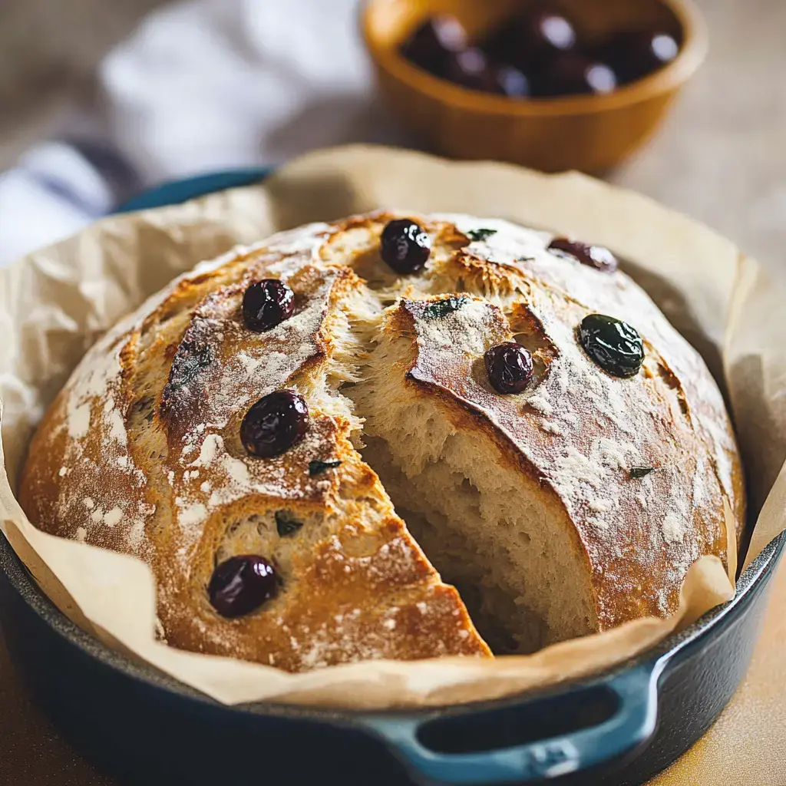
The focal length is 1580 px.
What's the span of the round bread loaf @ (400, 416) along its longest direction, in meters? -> Approximately 0.220 m.
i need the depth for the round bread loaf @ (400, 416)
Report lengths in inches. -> Roughly 19.6 in.
